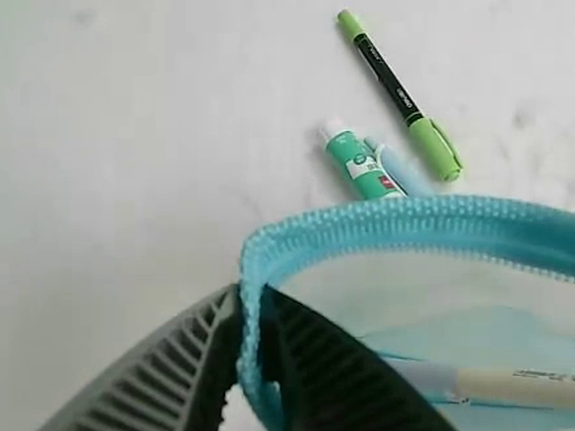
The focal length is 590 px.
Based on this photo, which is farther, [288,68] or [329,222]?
[288,68]

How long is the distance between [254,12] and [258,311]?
0.720ft

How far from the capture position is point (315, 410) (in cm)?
9.8

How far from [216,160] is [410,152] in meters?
0.096

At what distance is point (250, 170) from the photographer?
11.70 inches

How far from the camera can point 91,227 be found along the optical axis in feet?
1.002

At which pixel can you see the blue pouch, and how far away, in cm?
(453, 225), 16.3 cm

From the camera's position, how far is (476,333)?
9.47 inches

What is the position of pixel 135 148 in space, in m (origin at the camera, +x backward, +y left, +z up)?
(-0.307, 0.079, 0.035)

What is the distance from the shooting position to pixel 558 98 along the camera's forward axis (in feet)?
0.924

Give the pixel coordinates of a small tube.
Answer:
(359, 159)

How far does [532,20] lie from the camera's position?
288 millimetres

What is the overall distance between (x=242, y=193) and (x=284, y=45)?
0.080 m

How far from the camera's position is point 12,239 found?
311mm

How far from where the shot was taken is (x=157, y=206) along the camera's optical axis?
302mm

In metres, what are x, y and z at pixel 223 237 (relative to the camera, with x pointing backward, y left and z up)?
(-0.295, 0.032, -0.011)

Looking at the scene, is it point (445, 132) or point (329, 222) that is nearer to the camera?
point (329, 222)

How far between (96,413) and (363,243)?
8.9 centimetres

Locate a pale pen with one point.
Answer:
[531, 389]
